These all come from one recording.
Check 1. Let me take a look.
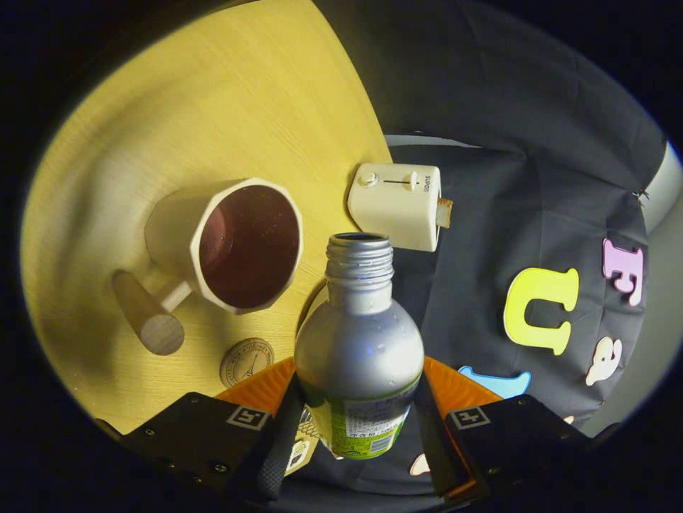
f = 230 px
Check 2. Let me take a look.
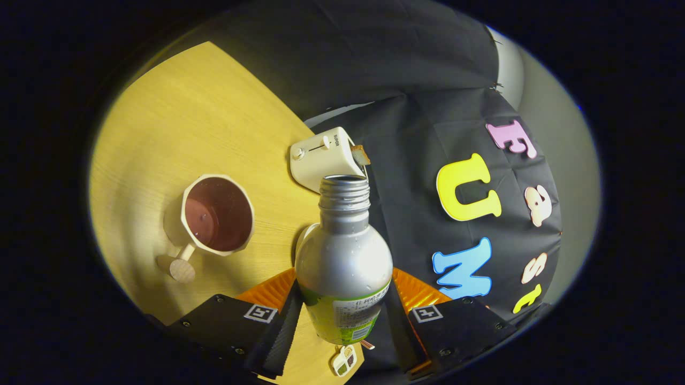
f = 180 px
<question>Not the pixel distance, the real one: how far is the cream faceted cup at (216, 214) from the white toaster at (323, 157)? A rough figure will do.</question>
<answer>0.29 metres</answer>
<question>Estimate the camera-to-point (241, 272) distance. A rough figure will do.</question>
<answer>0.21 metres</answer>
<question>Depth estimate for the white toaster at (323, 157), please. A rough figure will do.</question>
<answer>0.40 metres</answer>
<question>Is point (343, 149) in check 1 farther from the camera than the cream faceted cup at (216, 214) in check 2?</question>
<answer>yes</answer>
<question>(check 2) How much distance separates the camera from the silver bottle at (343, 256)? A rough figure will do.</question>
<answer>0.09 metres</answer>
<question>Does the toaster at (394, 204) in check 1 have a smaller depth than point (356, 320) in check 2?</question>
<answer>no</answer>
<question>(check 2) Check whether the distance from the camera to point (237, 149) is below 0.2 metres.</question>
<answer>no</answer>
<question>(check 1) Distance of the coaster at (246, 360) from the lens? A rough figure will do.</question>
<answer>0.25 metres</answer>
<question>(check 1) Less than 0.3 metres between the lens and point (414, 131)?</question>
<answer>no</answer>
